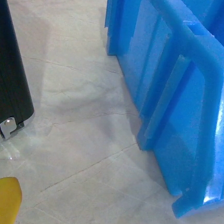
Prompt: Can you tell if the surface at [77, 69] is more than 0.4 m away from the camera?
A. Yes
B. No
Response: B

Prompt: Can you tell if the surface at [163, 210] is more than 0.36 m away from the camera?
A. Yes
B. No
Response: B

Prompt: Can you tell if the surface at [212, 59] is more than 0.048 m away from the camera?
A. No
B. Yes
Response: B

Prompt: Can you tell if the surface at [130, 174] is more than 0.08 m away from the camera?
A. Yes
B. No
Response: A

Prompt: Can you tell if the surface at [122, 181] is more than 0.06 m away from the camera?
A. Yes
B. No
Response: A

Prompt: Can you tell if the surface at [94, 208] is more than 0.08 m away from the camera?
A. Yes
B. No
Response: A

